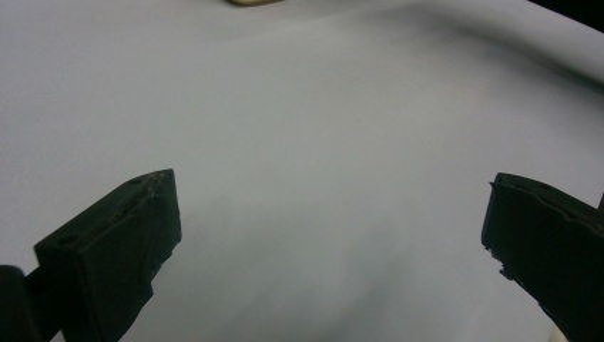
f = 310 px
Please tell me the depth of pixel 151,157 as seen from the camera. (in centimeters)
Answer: 17.0
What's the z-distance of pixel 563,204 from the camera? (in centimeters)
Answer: 6.6
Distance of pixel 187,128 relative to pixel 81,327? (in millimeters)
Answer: 142
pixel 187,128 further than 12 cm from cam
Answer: yep
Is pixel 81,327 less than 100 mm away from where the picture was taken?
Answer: yep
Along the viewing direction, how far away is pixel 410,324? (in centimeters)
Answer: 13.7
